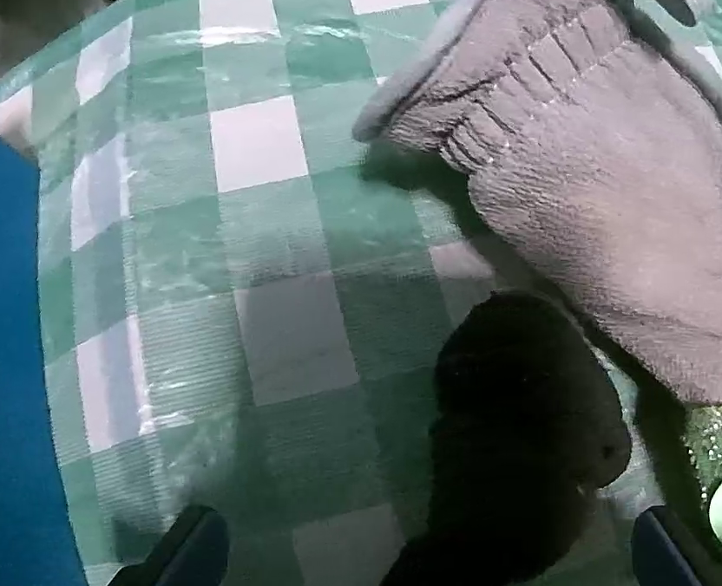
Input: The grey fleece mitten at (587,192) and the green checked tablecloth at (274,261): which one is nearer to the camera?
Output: I'd say the grey fleece mitten.
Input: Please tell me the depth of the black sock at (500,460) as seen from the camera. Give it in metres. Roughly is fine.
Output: Depth: 0.11 m.
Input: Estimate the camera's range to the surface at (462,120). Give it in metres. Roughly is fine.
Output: That's 0.11 m.
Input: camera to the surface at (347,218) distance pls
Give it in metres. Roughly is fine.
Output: I'd say 0.17 m.
